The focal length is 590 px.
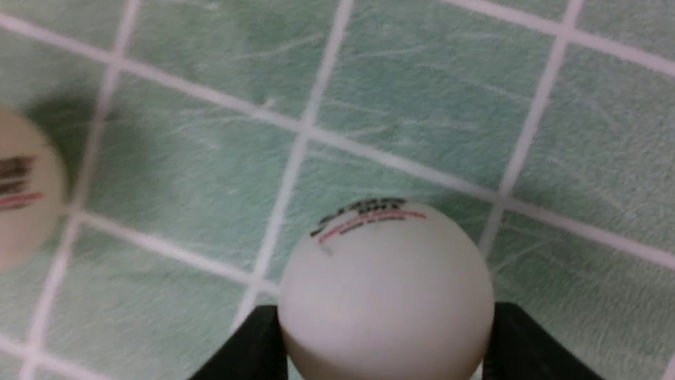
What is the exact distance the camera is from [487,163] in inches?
5.08

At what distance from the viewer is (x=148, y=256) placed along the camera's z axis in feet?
0.462

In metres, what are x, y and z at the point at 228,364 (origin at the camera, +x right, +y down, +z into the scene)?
(-0.017, 0.027, 0.092)

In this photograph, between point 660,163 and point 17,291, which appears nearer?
point 660,163

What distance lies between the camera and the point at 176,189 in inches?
5.46

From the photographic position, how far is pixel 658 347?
12.7cm

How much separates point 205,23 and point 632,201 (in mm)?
102

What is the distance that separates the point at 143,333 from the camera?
0.142 metres

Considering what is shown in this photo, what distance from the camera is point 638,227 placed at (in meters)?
0.126

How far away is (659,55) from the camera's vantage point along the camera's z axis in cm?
12.3

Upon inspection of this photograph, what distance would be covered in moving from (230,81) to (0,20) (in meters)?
0.056

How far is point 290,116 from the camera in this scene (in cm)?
13.4

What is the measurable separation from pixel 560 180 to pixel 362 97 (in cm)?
4.7

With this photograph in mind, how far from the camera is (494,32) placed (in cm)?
12.7

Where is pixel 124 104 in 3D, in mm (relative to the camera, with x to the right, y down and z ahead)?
(-49, -20, 139)

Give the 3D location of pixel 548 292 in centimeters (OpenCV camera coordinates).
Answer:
(4.7, 2.3, 12.9)

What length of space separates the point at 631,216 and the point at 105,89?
12.1cm

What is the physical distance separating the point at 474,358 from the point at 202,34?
91 millimetres

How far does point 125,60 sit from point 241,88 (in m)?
0.028
